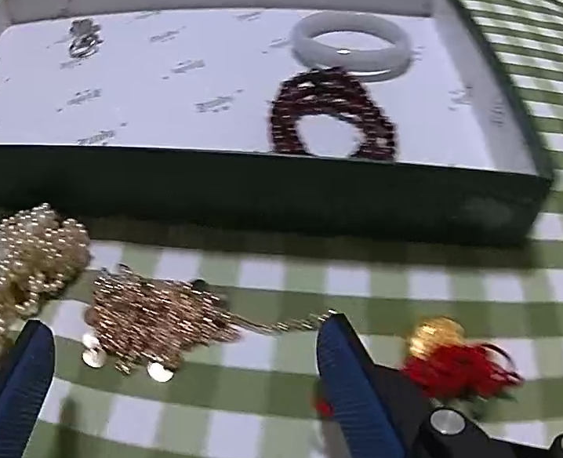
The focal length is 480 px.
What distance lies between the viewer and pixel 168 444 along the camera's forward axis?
0.393 ft

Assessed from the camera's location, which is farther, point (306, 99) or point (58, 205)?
point (306, 99)

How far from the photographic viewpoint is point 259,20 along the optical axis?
0.291 m

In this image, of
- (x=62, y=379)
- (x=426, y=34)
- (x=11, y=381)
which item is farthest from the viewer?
(x=426, y=34)

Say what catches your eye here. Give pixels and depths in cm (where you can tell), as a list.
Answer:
- green tray (197, 196): 16.1 cm
- dark bead bracelet (331, 125)
- red tassel (460, 365): 12.7 cm
- white bangle (350, 43)
- pearl string (21, 282)
- gold chain (158, 318)

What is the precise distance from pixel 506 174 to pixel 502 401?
0.070 metres

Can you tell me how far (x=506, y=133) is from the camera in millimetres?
185

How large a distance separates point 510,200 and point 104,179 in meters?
0.140

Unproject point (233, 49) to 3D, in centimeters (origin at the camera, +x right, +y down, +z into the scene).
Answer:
(-2.5, -10.4, 26.4)

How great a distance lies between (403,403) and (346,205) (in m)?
0.086

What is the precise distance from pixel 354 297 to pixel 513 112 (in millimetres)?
102

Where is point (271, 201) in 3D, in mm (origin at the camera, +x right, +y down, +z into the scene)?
(-3, -9, 160)

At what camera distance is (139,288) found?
5.96 inches

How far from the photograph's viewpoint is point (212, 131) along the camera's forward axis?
0.211 m

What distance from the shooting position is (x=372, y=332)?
146 millimetres

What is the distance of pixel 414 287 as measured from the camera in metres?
0.157

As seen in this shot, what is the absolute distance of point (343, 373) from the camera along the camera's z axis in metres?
0.098
